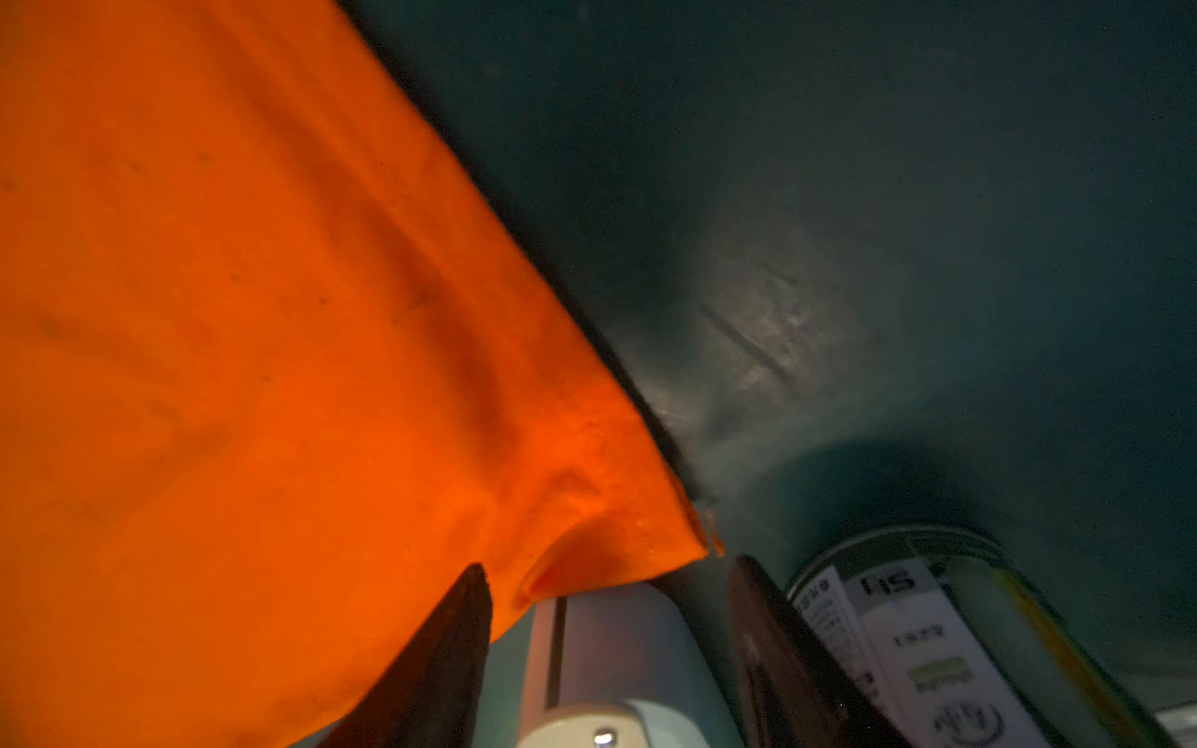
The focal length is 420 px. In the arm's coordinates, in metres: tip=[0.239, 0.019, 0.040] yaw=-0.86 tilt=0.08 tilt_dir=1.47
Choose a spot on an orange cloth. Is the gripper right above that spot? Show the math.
Orange cloth: at (313, 406)
Going straight down, the gripper lands at: (598, 519)
Error right in the picture ≈ -0.075 m
Error up in the picture ≈ 0.028 m
Picture right, in the arm's axes = (cos(yaw), sin(yaw)) = (cos(-0.86), sin(-0.86)) = (0.652, -0.758)
Picture up, in the arm's axes = (-sin(yaw), cos(yaw)) = (0.758, 0.652)
Move = error right × picture right + error up × picture up = -0.075 × (0.652, -0.758) + 0.028 × (0.758, 0.652) = (-0.028, 0.075) m
Target = tip + move = (0.239, 0.019) + (-0.028, 0.075) = (0.211, 0.094) m
Distance to move = √((-0.028)² + 0.075²) = 0.080 m
Lined up (within 0.02 m)? 0.080 ≥ 0.02, so no
